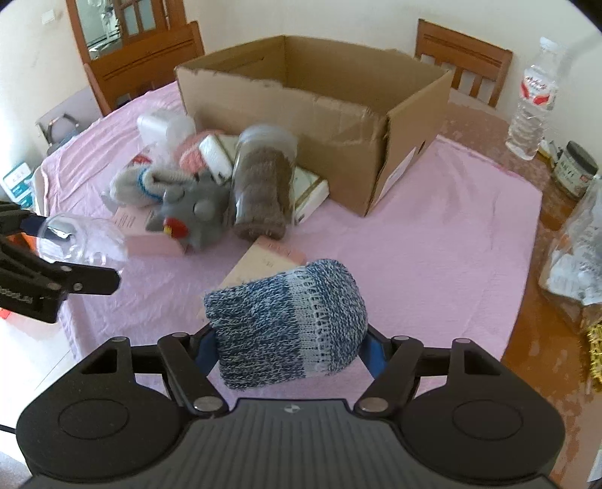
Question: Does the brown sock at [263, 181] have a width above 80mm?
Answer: No.

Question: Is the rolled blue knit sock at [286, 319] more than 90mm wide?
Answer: No.

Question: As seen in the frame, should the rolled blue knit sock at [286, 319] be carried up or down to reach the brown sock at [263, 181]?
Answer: up

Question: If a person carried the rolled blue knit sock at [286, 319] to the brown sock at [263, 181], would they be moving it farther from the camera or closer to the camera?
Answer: farther

